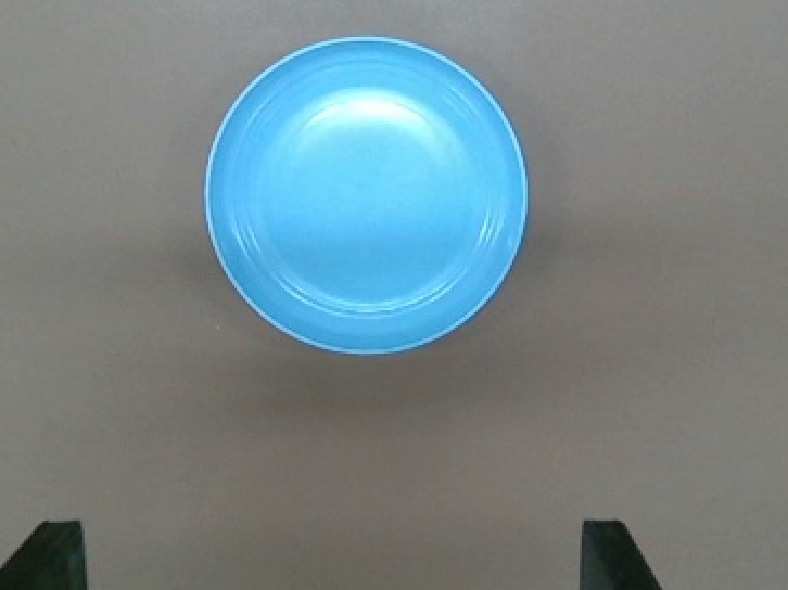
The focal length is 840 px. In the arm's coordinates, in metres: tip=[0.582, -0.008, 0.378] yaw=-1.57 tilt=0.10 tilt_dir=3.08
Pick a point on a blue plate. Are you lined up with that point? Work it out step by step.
Blue plate: at (365, 191)
Spot straight below the gripper: (376, 206)
Error right in the picture: about -0.007 m
Error up in the picture: about 0.009 m
Picture right, in the arm's axes = (cos(yaw), sin(yaw)) = (cos(-1.57), sin(-1.57)) = (0.001, -1.000)
Picture up, in the arm's axes = (-sin(yaw), cos(yaw)) = (1.000, 0.001)
Move = error right * picture right + error up * picture up = -0.007 * (0.001, -1.000) + 0.009 * (1.000, 0.001) = (0.009, 0.007) m
Target = tip + move = (0.582, -0.008) + (0.009, 0.007) = (0.591, -0.001) m
Distance to move = sqrt(0.009^2 + 0.007^2) = 0.011 m
Lined up (within 0.02 m)? 0.011 < 0.02, so yes
